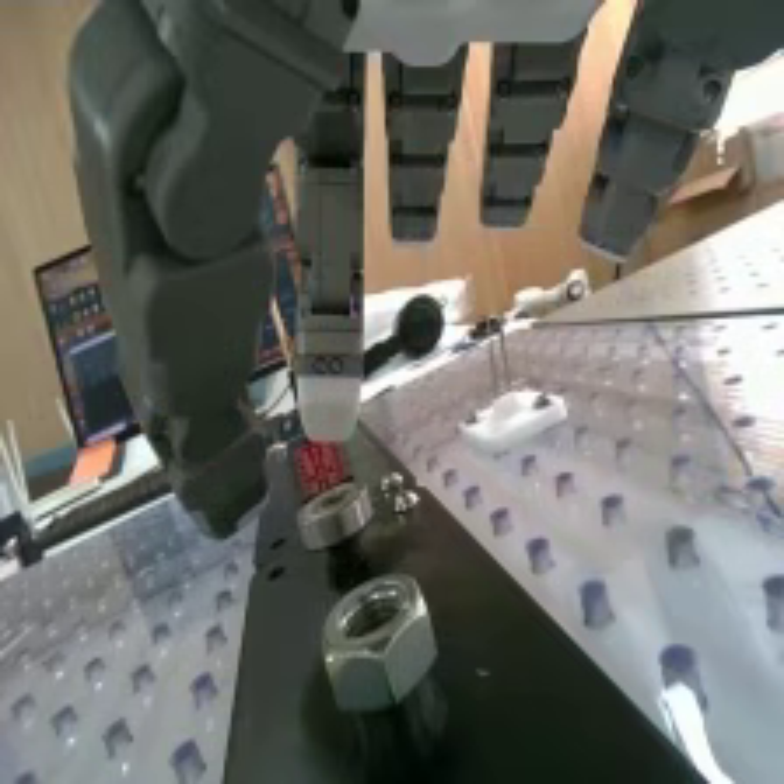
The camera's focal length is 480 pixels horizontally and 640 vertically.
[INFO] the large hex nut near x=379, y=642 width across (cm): 2
